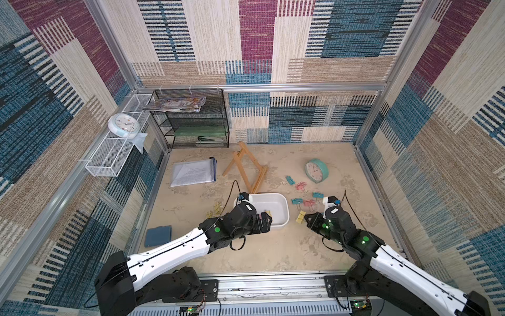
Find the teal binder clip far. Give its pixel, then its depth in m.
(290, 181), 1.044 m
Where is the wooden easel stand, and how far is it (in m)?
(237, 155), 0.874 m
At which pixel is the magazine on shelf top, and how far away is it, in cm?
(188, 104), 87.9 cm
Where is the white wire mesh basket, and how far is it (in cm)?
(126, 126), 76.8 cm
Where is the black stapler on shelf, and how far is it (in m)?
(201, 139), 1.127 m
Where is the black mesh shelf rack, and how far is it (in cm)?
(181, 129), 111.6 cm
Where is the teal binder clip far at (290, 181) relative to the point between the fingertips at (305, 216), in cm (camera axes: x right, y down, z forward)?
-1.7, -12.4, 23.5
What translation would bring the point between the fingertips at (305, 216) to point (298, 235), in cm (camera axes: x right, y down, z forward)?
-1.1, 10.2, 7.3
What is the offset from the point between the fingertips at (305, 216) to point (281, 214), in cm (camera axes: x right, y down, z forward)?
-8.1, 2.3, 12.9
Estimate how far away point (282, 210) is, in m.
0.945
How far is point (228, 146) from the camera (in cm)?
110.7
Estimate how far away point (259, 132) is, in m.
1.205
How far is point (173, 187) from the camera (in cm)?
105.4
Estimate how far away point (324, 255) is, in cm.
82.8
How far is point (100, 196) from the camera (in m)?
0.733
